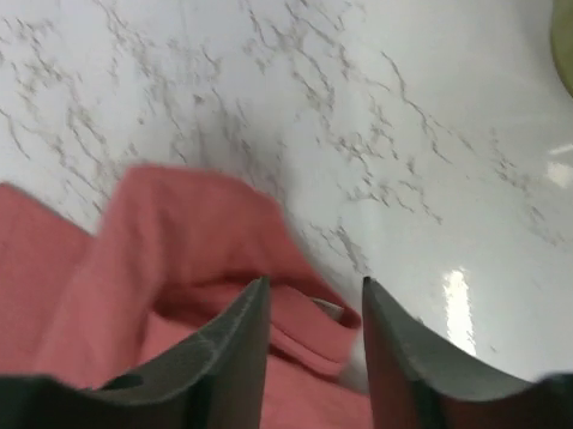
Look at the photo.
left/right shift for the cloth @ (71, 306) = left by 15.1 centimetres
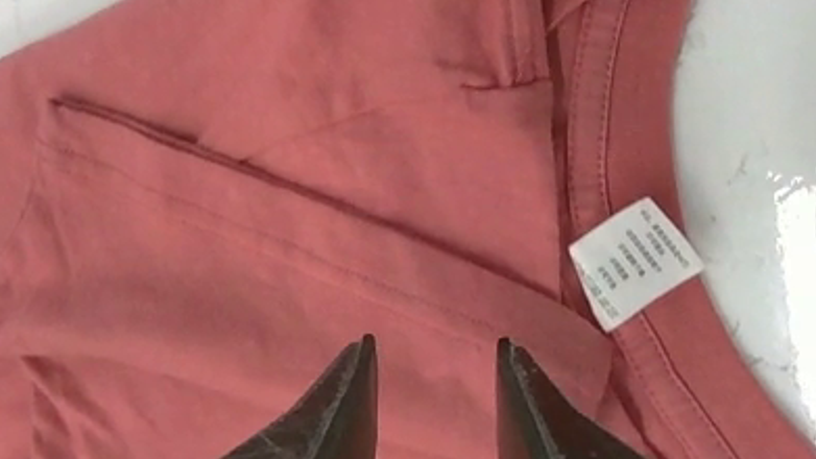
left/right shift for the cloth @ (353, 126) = left by 2.5 centimetres
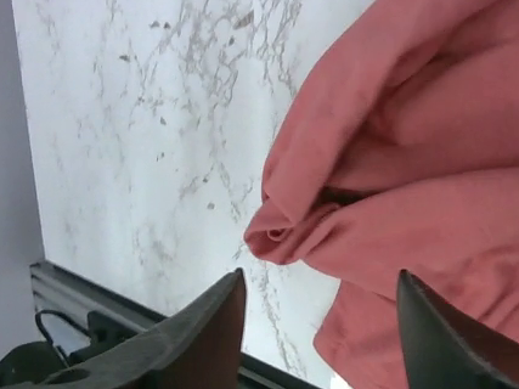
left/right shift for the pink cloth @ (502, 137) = right by 9.4 centimetres
